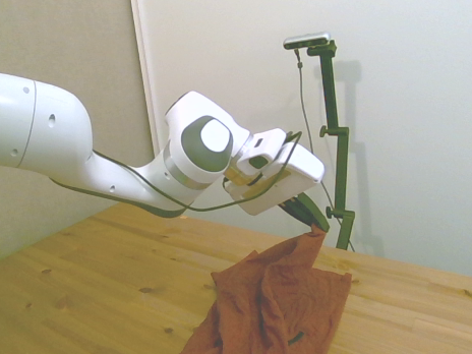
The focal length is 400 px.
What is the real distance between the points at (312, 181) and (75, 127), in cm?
37.0
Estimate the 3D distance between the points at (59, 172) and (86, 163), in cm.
3.8
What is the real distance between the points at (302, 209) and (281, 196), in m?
0.044
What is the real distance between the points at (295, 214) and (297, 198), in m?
0.044
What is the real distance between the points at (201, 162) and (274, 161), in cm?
12.4
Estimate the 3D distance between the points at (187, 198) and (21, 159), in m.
0.263
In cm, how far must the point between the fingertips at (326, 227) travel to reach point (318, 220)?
3.0
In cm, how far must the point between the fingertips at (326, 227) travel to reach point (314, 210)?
4.5
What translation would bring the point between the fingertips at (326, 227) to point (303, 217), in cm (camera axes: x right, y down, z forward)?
-4.1, -1.9, -0.5
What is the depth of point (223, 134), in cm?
60.5
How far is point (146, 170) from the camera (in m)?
0.652
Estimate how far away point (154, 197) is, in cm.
63.5
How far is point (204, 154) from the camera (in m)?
0.571
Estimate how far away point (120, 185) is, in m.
0.609
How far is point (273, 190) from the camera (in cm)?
68.9
